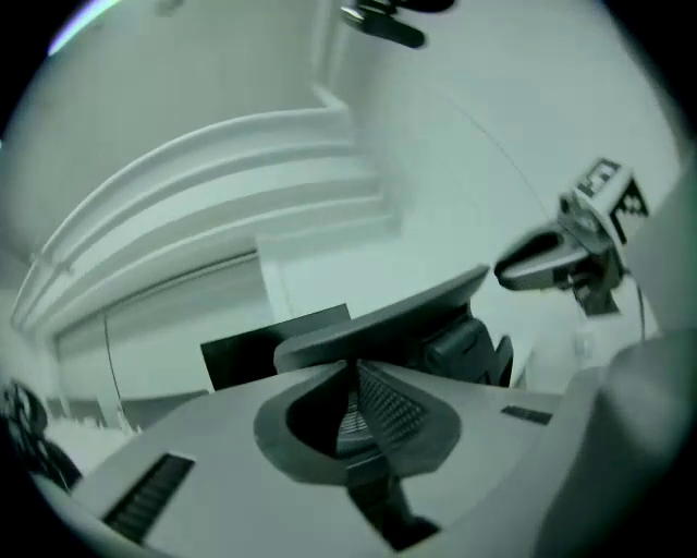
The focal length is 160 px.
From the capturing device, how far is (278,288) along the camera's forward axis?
84.8 centimetres

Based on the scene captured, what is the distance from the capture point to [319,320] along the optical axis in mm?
658

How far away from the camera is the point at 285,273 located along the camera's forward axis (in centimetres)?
88.2

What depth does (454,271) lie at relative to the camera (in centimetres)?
87.5
